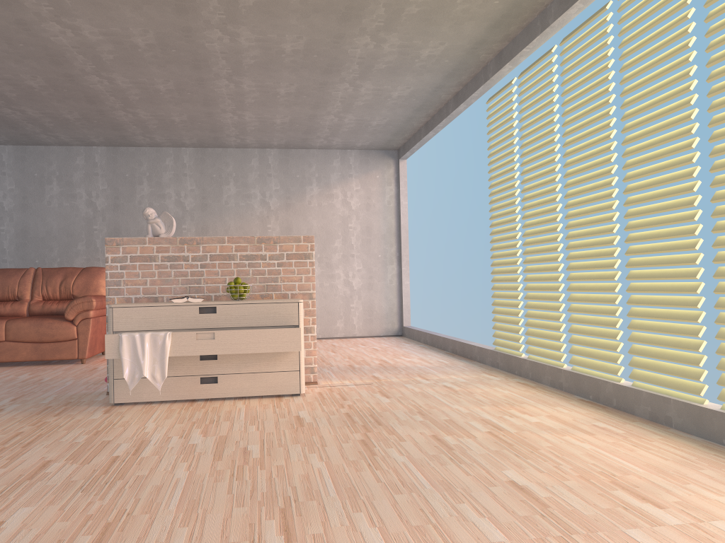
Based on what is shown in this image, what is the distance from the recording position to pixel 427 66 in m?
5.14

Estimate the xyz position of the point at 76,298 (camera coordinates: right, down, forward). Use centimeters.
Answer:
(-303, 28, 664)

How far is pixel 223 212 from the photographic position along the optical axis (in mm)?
7945

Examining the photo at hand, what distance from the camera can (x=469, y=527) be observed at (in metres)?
1.79

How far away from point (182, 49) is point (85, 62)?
847 mm

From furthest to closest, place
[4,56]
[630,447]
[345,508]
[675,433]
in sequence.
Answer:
[4,56], [675,433], [630,447], [345,508]

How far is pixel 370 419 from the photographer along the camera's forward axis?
325 cm

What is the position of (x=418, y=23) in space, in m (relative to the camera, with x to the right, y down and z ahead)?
(0.38, -1.69, 4.28)

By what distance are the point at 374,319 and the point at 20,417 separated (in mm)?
5153

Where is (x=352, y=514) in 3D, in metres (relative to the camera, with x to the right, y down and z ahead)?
(-0.03, 0.74, 1.92)

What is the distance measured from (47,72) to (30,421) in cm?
303

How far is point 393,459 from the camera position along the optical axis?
2.50m

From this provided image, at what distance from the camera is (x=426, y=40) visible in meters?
4.58

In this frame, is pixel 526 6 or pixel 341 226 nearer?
pixel 526 6

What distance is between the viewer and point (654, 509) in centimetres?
190

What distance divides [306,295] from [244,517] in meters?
2.60

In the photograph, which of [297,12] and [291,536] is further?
[297,12]

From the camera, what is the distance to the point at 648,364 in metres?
3.13

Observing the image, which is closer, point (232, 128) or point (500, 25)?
point (500, 25)

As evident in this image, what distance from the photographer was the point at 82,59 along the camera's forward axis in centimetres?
480

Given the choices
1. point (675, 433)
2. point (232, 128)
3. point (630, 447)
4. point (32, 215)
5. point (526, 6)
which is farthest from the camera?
point (32, 215)

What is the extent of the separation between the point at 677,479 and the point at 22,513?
218 cm

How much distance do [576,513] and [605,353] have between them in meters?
1.83
